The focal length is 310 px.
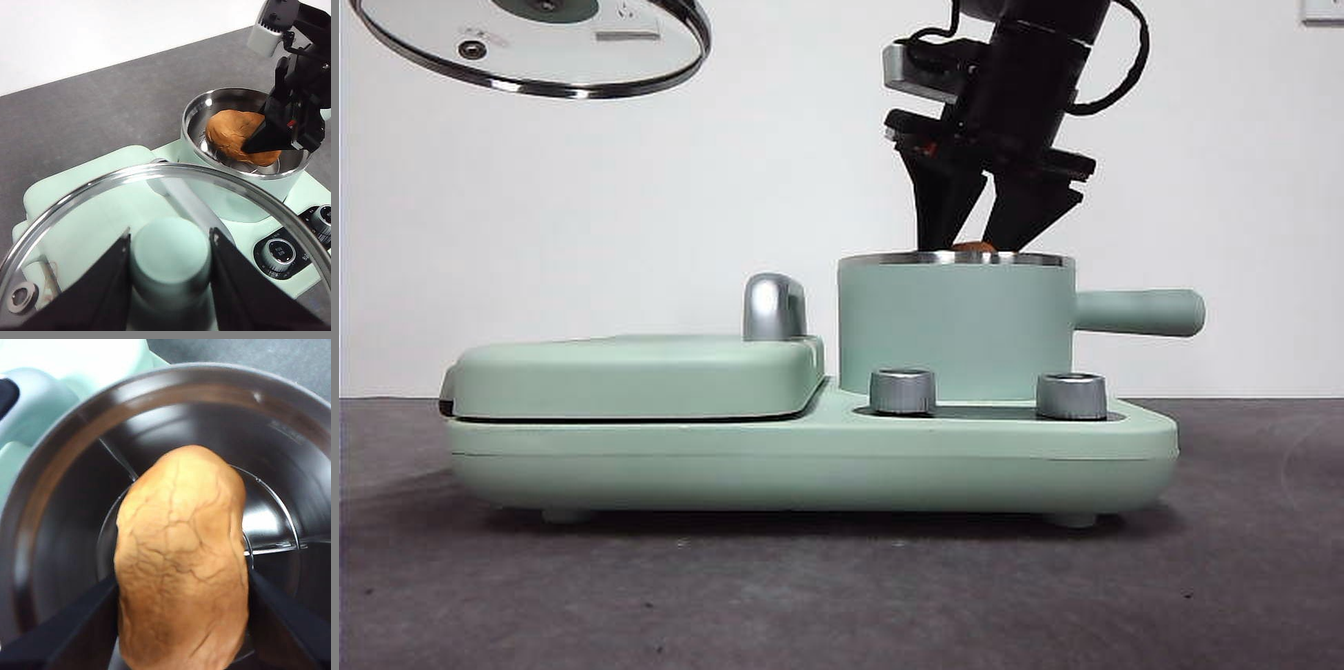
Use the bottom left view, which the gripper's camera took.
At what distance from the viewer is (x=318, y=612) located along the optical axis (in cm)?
14.3

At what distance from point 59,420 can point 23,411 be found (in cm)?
3.5

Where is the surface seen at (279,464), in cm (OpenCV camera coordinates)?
(5.3, -1.8, 14.1)

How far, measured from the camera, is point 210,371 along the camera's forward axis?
118 millimetres

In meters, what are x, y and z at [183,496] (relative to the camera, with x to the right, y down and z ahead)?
(0.005, -0.002, 0.095)

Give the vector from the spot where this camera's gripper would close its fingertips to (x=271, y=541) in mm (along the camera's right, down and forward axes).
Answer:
(49, -9, 41)

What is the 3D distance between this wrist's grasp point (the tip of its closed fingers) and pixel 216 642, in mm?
35

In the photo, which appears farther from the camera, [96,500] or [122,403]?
[96,500]

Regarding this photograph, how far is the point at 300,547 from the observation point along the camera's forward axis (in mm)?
157

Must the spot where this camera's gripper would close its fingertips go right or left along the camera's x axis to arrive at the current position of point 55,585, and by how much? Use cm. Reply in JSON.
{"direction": "left", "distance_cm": 5.5}

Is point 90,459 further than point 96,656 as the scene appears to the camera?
Yes

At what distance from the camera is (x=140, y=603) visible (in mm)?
93

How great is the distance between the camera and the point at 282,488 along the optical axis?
15.0 centimetres

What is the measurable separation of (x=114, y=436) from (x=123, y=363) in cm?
6.3

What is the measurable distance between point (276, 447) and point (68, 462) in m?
0.089

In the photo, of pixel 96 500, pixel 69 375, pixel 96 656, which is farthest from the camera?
pixel 69 375

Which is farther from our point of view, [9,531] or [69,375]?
[69,375]

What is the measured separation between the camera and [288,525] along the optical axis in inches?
6.23

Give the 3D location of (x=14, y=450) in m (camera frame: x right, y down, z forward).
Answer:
(-0.079, -0.028, 0.167)

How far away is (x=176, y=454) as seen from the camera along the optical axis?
0.102 meters

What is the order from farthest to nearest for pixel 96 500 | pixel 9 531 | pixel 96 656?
1. pixel 96 500
2. pixel 9 531
3. pixel 96 656

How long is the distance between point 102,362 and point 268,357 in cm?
16.2

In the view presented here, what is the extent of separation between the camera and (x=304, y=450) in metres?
0.126

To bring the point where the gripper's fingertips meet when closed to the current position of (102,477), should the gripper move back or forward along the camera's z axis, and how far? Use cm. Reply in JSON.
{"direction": "forward", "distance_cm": 2.4}

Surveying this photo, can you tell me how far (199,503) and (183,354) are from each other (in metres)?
0.221

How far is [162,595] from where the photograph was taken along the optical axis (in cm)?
9.2
